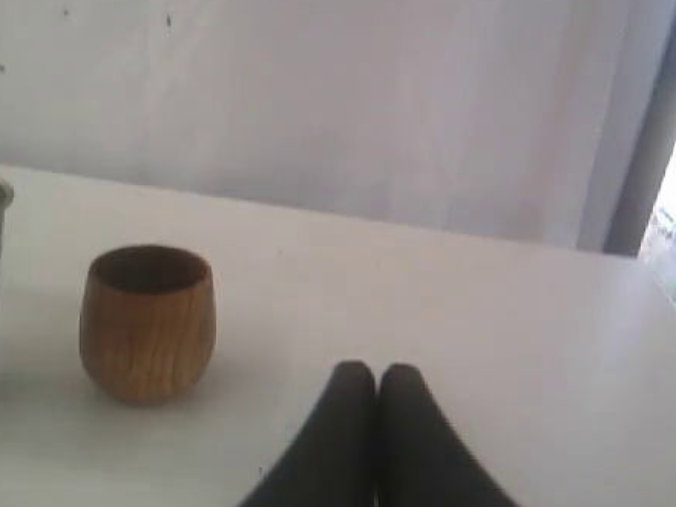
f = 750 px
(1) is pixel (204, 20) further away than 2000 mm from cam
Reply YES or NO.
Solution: NO
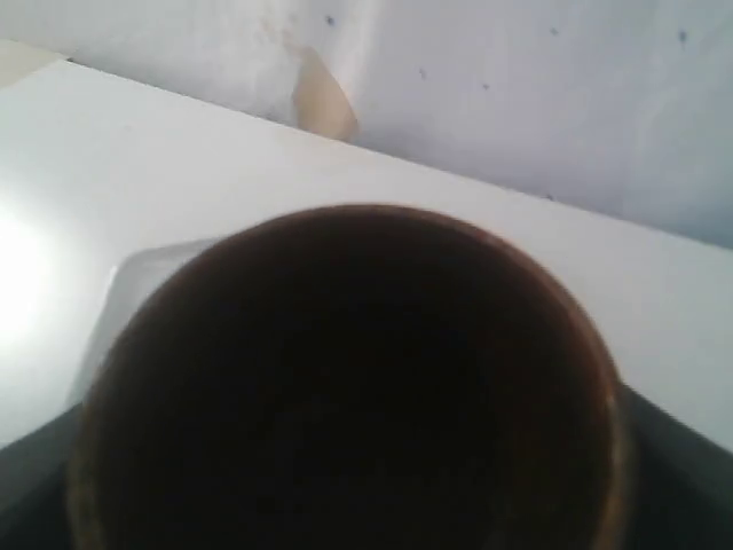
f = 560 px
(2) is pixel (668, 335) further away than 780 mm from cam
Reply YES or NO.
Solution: NO
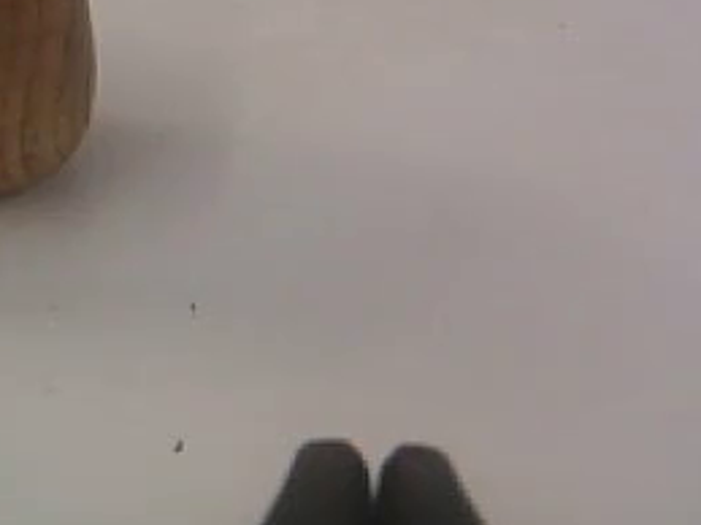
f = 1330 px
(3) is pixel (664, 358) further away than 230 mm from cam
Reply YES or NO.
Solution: YES
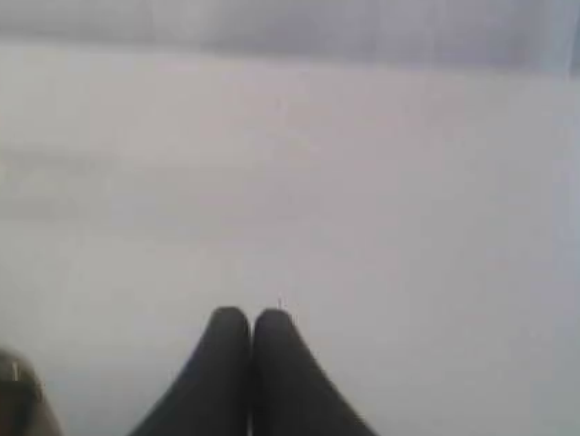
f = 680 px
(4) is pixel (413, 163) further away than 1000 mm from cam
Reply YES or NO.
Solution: NO
